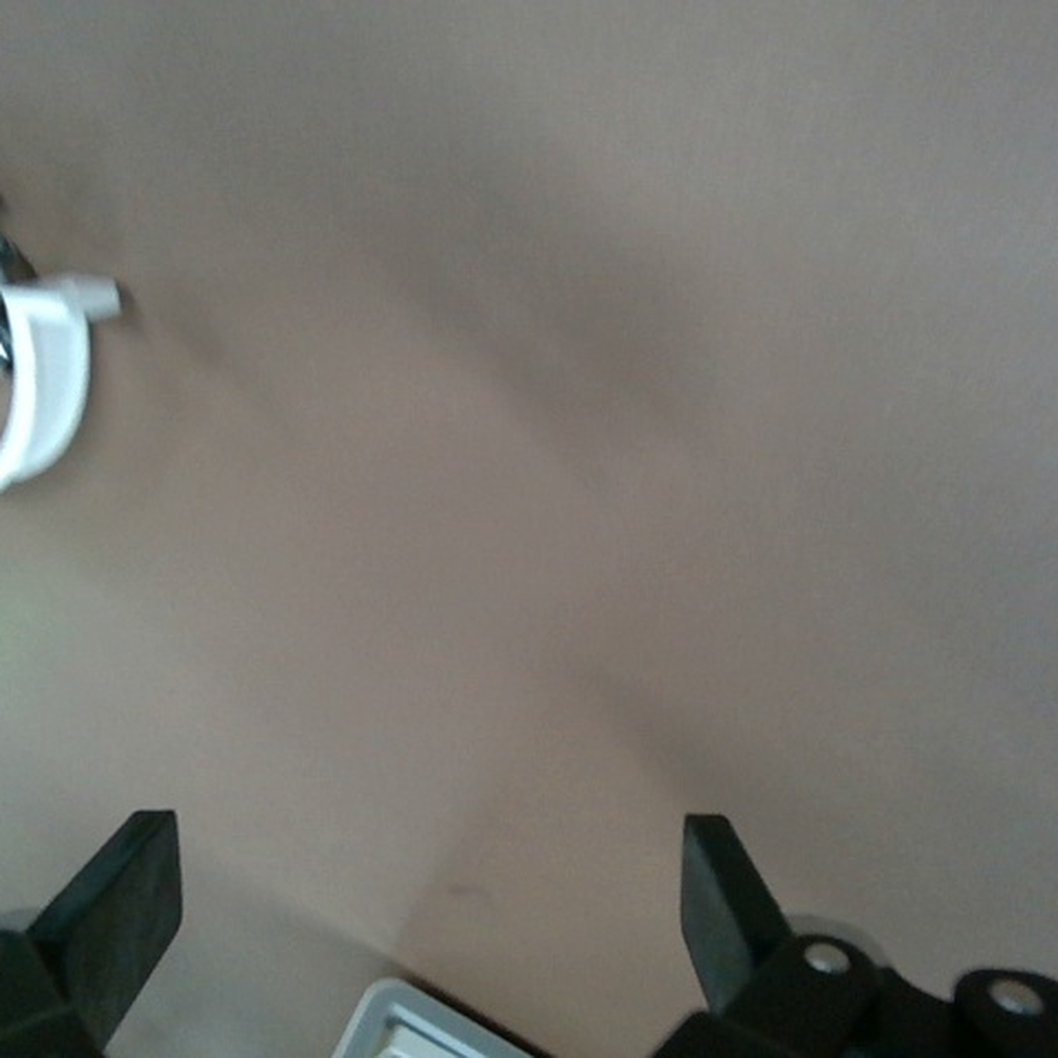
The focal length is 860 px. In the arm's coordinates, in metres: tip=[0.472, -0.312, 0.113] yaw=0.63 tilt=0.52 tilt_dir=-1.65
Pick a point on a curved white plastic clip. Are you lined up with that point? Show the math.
Curved white plastic clip: pixel (49, 309)
Where the gripper would land: (587, 568)
Error right in the picture ≈ -0.168 m
Error up in the picture ≈ 0.075 m
Picture right, in the arm's axes = (cos(yaw), sin(yaw)) = (cos(0.63), sin(0.63)) = (0.808, 0.589)
Picture up, in the arm's axes = (-sin(yaw), cos(yaw)) = (-0.589, 0.808)
Move = error right × picture right + error up × picture up = -0.168 × (0.808, 0.589) + 0.075 × (-0.589, 0.808) = (-0.180, -0.038) m
Goal = tip + move = (0.472, -0.312) + (-0.180, -0.038) = (0.292, -0.350) m
Length of the move = √((-0.180)² + (-0.038)²) = 0.184 m
Lined up (within 0.02 m)? 0.184 ≥ 0.02, so no
